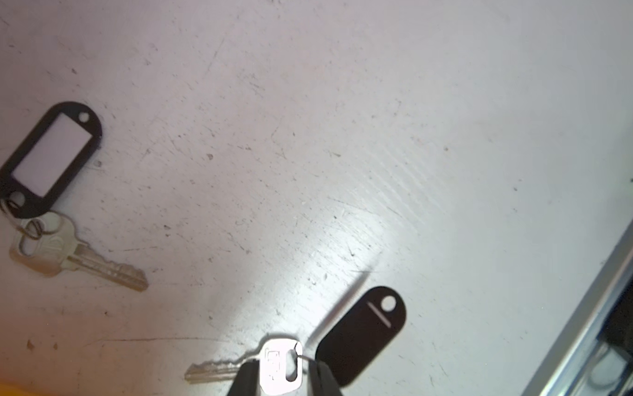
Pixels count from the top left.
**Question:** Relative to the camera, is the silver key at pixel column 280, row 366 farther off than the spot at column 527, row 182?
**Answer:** no

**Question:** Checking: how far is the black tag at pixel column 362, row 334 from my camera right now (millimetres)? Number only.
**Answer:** 154

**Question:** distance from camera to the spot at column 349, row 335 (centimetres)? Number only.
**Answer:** 15.2

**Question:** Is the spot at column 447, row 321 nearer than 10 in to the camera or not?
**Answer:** yes

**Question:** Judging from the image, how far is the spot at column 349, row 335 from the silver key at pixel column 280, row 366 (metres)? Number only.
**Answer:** 0.036

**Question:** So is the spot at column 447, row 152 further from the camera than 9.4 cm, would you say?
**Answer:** yes

